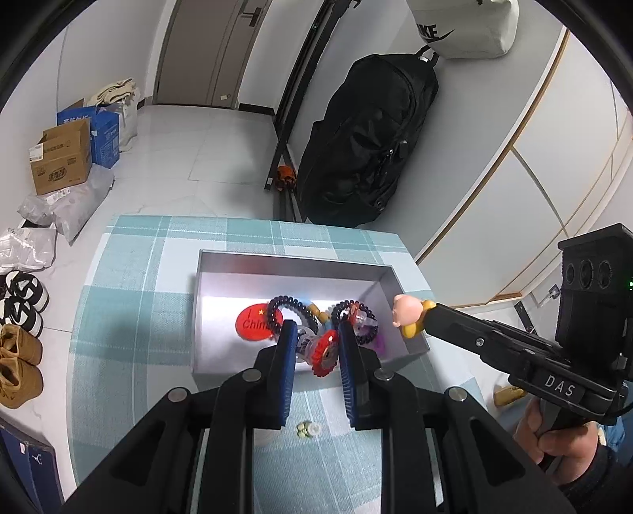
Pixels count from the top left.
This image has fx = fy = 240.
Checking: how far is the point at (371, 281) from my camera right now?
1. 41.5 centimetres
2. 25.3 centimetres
2
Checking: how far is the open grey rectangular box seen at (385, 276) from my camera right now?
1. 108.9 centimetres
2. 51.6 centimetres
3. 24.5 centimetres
3
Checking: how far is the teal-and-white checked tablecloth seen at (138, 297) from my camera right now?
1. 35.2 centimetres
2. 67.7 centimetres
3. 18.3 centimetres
3
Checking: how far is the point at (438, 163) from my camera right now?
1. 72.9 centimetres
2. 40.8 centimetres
2
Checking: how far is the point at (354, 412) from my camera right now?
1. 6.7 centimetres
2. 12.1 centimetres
1
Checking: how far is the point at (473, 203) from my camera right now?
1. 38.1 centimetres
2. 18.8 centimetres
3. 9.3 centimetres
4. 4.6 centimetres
1
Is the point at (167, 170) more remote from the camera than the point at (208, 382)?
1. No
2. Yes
2
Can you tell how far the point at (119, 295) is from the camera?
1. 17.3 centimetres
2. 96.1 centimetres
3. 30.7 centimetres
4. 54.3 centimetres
1
